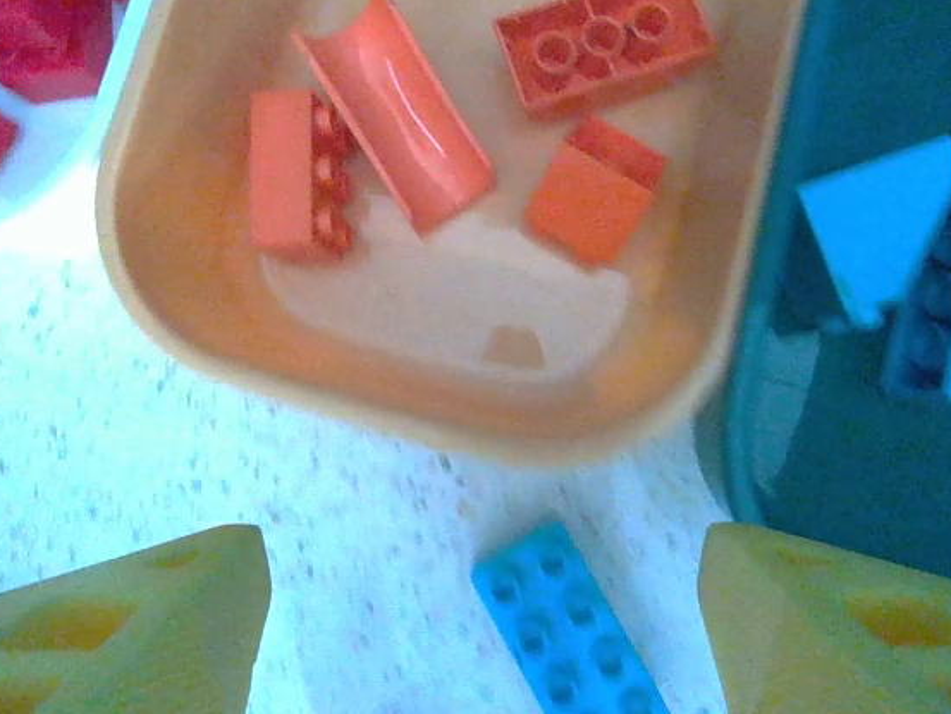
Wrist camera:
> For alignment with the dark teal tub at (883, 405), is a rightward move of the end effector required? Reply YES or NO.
YES
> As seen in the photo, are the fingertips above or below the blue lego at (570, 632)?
Above
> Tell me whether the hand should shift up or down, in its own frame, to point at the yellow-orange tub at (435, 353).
Down
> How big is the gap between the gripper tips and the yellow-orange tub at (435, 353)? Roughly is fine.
130 mm
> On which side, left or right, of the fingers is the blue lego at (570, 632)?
Right
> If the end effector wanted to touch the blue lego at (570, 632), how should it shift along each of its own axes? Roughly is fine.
27 mm to the right, then 97 mm down, then 64 mm forward
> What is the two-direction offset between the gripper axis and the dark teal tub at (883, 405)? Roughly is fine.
128 mm to the right, then 48 mm down
